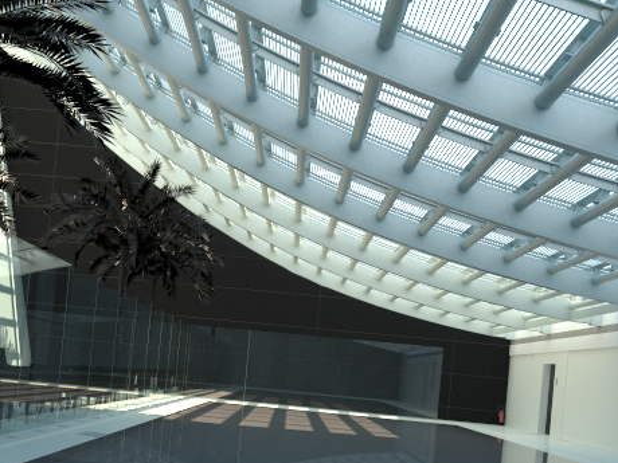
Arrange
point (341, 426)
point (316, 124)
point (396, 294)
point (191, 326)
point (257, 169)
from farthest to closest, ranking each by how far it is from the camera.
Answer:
point (191, 326)
point (396, 294)
point (341, 426)
point (257, 169)
point (316, 124)

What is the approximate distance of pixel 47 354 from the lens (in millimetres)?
17805

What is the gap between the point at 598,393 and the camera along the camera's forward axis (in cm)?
3133

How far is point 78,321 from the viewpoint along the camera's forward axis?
2020cm

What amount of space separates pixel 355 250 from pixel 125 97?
8590 millimetres

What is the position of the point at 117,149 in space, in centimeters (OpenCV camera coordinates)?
(-727, -308, 4437)

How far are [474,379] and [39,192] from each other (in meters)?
18.0

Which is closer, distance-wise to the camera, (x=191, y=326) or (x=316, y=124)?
(x=316, y=124)

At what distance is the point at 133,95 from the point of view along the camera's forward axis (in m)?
26.0

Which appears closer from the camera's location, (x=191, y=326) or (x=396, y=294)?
(x=396, y=294)

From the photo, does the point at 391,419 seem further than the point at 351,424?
Yes

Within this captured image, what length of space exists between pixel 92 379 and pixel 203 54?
6904 mm

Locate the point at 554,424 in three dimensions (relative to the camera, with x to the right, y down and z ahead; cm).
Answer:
(740, 589, 3580)

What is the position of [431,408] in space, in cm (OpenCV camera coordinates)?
(444, 646, 4260)

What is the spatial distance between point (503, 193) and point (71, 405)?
820 cm

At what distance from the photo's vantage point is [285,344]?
42790mm

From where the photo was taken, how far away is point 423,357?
4283 centimetres

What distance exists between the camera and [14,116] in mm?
44994

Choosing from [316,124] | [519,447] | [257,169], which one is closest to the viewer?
[316,124]

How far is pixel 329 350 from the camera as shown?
42800 mm

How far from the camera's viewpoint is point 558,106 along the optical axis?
1370cm

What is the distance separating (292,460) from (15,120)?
1246 inches

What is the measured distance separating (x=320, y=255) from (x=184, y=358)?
690 cm
